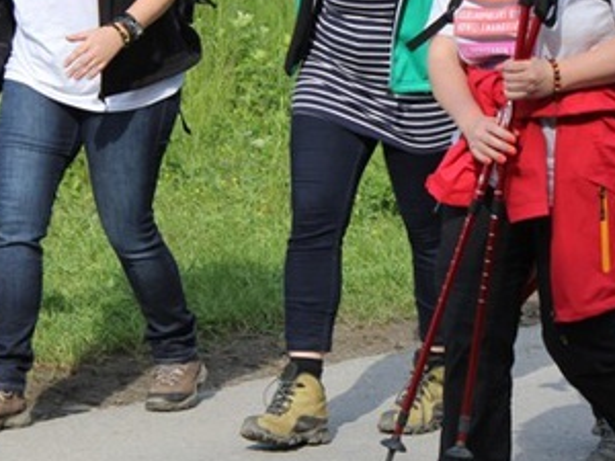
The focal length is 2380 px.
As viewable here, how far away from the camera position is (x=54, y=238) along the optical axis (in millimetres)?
8602

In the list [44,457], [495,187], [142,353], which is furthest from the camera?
[142,353]

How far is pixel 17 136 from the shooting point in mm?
6496

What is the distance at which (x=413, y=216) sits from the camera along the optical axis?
6.59 metres

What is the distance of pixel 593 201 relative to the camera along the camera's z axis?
5.13 m

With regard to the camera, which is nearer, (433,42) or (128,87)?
(433,42)

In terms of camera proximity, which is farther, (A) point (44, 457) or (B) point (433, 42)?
(A) point (44, 457)

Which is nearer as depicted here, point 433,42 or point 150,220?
point 433,42

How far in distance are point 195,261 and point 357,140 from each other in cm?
196

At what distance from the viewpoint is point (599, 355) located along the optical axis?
527 cm

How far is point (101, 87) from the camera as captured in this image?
6507mm

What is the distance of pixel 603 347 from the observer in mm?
5269

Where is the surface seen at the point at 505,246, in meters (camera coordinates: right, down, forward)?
(0.44, 0.04, 5.25)

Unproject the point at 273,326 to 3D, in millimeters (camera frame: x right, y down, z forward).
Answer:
(-111, 317, 7849)

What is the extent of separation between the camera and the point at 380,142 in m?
6.56

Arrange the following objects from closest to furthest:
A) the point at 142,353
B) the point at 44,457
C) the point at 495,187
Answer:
the point at 495,187 → the point at 44,457 → the point at 142,353

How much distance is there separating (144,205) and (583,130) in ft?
6.11

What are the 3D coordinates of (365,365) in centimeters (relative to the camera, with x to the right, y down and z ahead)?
(18, 42, 745)

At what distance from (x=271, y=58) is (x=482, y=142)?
5630 mm

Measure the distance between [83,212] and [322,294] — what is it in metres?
2.66

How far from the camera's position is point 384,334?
7.88m

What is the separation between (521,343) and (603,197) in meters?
2.67

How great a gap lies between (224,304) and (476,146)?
285 cm
